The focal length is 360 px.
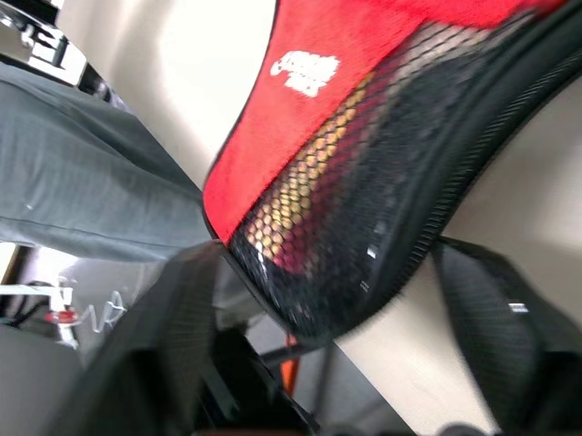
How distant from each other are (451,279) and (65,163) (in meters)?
0.541

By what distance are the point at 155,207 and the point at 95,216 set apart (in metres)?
0.087

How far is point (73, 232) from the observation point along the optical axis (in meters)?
0.523

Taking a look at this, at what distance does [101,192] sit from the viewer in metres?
0.523

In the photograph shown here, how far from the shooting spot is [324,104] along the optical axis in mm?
126

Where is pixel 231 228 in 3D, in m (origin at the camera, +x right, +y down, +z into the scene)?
(-0.023, 0.005, 0.153)

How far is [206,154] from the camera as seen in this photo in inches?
8.48

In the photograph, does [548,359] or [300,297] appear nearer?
[548,359]

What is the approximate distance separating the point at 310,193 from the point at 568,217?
74mm

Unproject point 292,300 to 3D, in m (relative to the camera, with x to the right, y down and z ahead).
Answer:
(0.002, 0.026, 0.115)

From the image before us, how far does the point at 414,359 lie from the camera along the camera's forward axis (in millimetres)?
115

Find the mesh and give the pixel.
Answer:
[283, 210]

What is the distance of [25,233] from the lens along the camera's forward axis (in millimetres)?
487

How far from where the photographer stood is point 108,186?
53.0 centimetres

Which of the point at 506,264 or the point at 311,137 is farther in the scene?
the point at 311,137

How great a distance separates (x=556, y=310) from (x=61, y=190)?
1.840ft

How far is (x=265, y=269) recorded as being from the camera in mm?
125

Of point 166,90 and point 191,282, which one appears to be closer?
point 191,282
